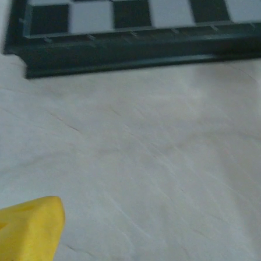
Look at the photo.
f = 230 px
The sideways correction needed to align the end effector with the black-and-grey checkerboard @ (x=174, y=17) is 0.4 inches right.
For the arm to point straight at the black-and-grey checkerboard @ (x=174, y=17), its up/down shift in the gripper's own frame is 2.6 inches up.
The distance from the camera to the black-and-grey checkerboard @ (x=174, y=17) comes out to 9.2 inches.
